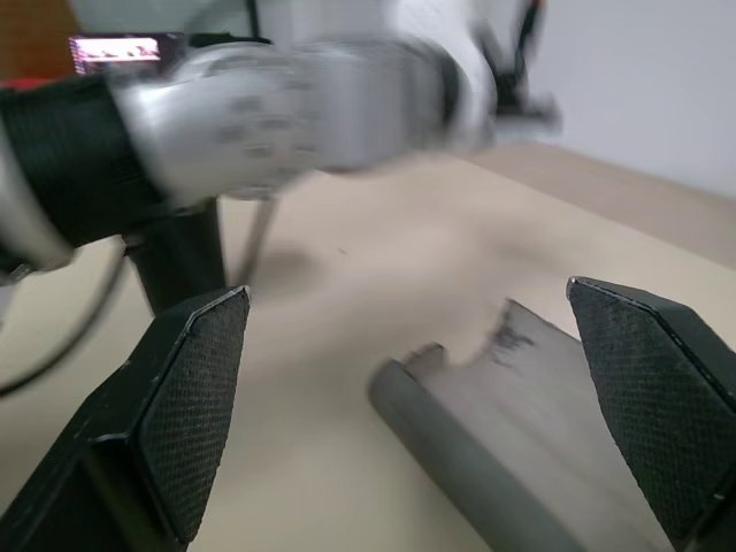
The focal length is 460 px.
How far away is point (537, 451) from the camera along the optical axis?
231mm

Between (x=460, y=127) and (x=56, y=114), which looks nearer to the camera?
(x=56, y=114)

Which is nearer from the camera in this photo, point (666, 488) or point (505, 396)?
point (666, 488)

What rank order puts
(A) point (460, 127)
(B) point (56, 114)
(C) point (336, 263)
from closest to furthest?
(B) point (56, 114) → (A) point (460, 127) → (C) point (336, 263)

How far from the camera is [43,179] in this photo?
0.492 ft

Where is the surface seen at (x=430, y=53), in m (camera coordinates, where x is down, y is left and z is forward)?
(-0.100, -0.032, 0.204)

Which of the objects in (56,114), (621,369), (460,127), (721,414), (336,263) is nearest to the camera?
(721,414)

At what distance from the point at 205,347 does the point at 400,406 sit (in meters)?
0.17

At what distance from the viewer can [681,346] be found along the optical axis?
2.62 inches

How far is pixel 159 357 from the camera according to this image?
6.6cm

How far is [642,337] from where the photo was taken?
74mm

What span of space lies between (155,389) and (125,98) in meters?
0.13

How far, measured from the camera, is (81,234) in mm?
169

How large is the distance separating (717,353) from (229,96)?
0.515 feet

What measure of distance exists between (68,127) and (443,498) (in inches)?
8.51

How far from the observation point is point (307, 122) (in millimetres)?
175

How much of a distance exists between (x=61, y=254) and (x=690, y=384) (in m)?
0.20

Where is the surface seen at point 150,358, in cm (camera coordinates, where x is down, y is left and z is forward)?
(1.2, 3.1, 6.6)

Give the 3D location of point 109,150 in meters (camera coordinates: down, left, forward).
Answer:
(-0.043, 0.086, 0.155)

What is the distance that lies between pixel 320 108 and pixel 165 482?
0.483 ft

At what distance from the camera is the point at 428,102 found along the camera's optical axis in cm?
20.5

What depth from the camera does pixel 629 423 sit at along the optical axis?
7.8 centimetres

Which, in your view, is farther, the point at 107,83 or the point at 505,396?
the point at 505,396
